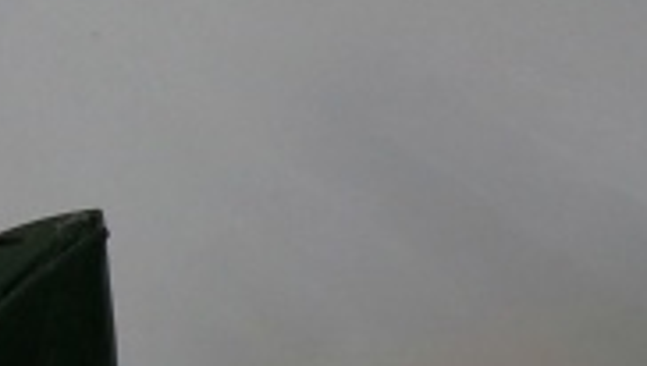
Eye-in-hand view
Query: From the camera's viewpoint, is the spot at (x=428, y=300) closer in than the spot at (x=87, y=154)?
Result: yes
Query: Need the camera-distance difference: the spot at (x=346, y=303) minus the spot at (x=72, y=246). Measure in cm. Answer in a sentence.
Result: The depth of the spot at (x=346, y=303) exceeds that of the spot at (x=72, y=246) by 8.6 cm.
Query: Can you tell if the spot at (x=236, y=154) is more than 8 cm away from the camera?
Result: yes
